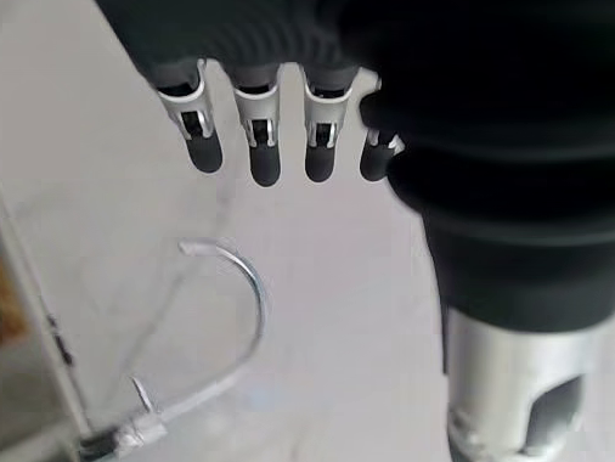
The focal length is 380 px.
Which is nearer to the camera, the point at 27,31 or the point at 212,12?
the point at 212,12

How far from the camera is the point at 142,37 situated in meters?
0.08

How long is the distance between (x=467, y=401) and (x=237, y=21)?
15.6 centimetres

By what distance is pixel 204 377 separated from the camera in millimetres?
592

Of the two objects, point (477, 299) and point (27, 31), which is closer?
point (477, 299)

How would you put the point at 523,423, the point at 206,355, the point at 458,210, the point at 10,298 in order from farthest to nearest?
the point at 206,355, the point at 10,298, the point at 523,423, the point at 458,210

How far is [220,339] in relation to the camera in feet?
2.03

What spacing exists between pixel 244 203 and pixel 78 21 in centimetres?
42.6

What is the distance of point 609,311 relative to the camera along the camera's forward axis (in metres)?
0.09

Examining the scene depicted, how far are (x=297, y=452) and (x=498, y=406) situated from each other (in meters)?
0.55

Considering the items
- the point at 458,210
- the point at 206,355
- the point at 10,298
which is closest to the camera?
the point at 458,210

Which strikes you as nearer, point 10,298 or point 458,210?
point 458,210

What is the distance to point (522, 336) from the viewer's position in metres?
0.12

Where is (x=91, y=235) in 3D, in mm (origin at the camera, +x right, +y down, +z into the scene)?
(-338, 8, 607)

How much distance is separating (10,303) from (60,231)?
0.16 metres

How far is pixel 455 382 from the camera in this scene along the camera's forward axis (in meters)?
0.15

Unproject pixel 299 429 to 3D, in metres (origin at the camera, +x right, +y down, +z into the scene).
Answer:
(-0.015, 0.332, 0.609)

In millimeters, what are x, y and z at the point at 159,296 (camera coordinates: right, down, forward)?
(-238, 106, 610)

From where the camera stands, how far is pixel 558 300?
81 mm

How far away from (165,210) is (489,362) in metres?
0.61

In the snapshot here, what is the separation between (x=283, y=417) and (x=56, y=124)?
23.77 inches

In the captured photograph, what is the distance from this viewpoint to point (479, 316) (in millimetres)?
128

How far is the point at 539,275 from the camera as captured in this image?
75 millimetres
